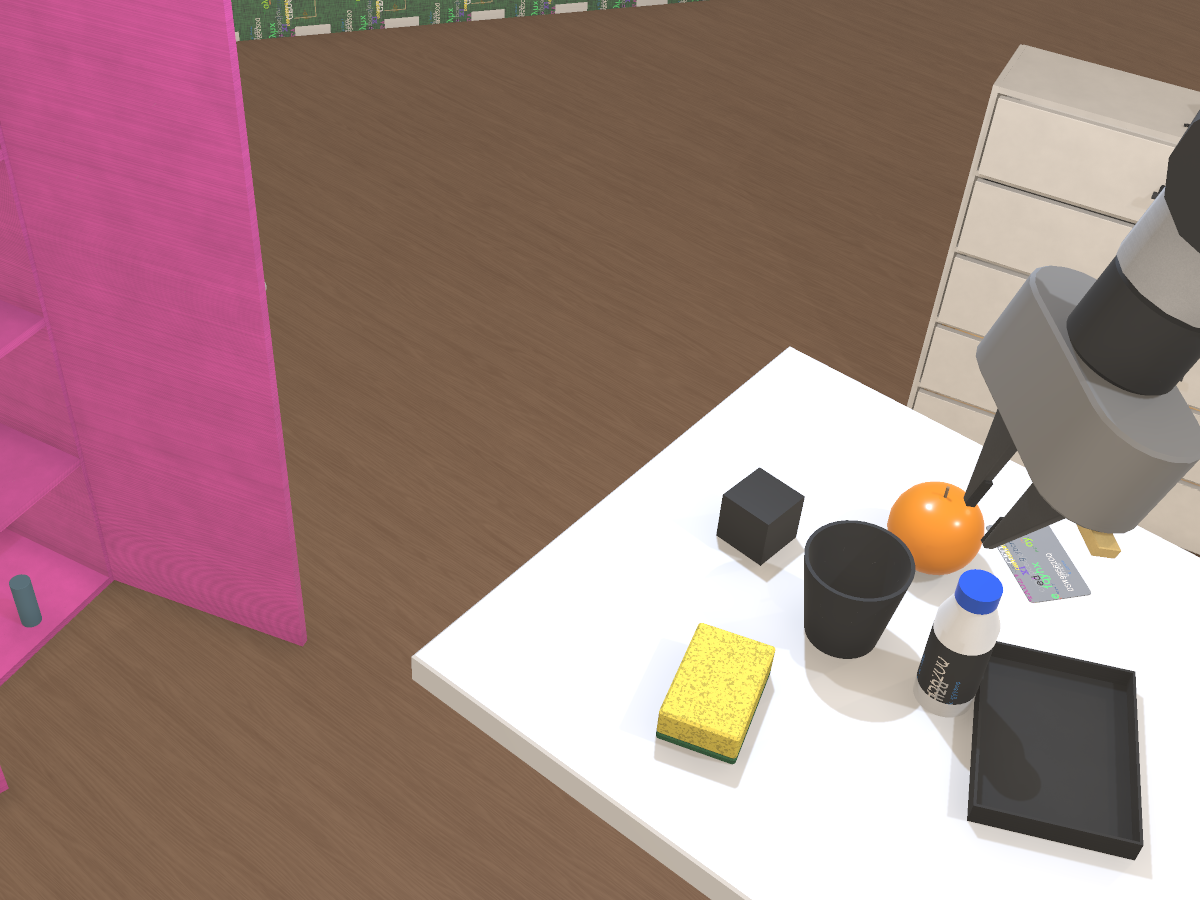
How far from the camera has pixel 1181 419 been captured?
596 millimetres

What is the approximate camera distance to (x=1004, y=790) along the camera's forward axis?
39.03 inches

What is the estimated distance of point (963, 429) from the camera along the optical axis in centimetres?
252.4

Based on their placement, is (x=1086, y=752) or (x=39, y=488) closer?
(x=1086, y=752)

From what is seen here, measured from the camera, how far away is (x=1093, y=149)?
6.940 ft

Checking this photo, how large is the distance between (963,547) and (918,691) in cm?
12.5

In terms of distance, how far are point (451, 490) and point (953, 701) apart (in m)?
1.534

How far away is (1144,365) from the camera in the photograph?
1.909ft

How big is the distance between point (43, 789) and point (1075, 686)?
4.863 ft

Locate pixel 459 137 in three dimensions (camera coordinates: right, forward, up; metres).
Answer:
(-0.326, 3.335, 0.726)

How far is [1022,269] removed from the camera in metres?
2.285

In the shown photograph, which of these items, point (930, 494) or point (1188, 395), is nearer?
point (930, 494)

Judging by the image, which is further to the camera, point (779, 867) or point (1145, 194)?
point (1145, 194)

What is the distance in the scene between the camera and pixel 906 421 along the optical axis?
1.281 metres

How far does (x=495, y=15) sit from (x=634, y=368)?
147.6 centimetres

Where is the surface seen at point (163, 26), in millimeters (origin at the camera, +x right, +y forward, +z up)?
(-469, 1543, 455)

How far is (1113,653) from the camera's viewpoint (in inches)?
43.05
